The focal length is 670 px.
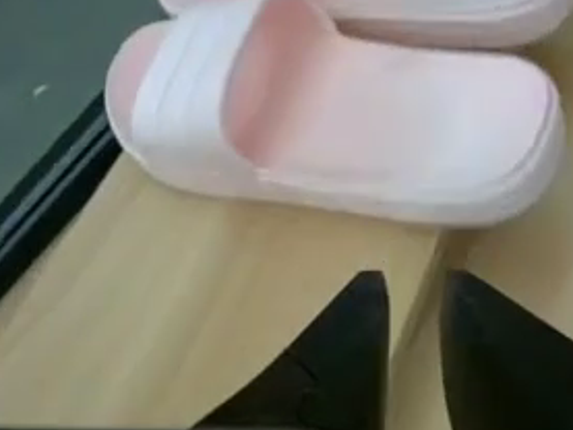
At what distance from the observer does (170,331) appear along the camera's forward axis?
30.2 cm

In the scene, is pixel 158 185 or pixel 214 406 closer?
pixel 214 406

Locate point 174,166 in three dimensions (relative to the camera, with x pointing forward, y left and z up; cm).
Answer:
(32.8, 5.3, 2.4)

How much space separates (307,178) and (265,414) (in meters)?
0.231

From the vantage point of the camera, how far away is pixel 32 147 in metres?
1.815

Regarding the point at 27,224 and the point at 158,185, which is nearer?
the point at 158,185

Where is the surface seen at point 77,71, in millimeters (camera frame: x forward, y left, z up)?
(1939, 588, 408)

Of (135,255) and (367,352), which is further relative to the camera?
(135,255)

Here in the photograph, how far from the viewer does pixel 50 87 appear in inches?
76.31

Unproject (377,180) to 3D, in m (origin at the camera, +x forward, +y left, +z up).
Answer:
(0.275, -0.038, 0.014)

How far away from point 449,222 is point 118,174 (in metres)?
0.193

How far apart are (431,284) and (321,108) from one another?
0.094 metres

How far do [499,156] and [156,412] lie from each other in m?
0.173

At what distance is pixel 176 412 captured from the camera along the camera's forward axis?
0.278 meters

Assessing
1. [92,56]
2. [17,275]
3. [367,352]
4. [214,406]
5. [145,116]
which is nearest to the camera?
[367,352]

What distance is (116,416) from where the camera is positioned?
0.942 ft

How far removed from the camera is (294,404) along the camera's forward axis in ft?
0.215

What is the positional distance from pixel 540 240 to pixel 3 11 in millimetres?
2356

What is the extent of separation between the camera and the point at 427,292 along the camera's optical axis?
0.921 feet

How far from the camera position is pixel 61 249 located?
36.1 cm

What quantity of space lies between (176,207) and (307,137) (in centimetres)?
8.3

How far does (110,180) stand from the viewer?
0.378 metres

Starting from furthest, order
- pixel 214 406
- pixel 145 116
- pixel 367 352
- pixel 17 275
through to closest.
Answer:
pixel 17 275 > pixel 145 116 > pixel 214 406 > pixel 367 352
